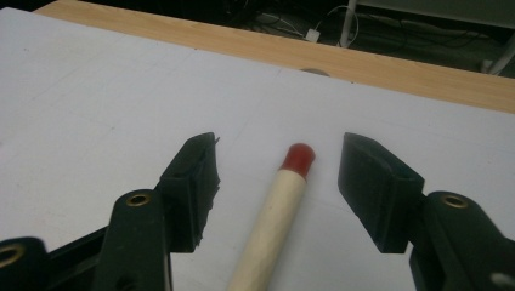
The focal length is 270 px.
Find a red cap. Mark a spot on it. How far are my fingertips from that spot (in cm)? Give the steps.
Where the fingertips would meet: pixel (277, 160), depth ~ 11.2 cm
Red cap: pixel (299, 159), depth ~ 19.5 cm
Forward = object depth - fingertip depth = 19.5 - 11.2 = 8.3 cm
Right of the fingertips ~ 2.2 cm
Down from the fingertips ~ 0.4 cm
Straight-line distance = sqrt(forward**2 + right**2 + down**2) = sqrt(8.3**2 + 2.2**2 + 0.4**2) = 8.6 cm
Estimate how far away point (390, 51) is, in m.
1.495
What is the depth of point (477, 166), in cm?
21.1
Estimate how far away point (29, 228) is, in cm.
19.5
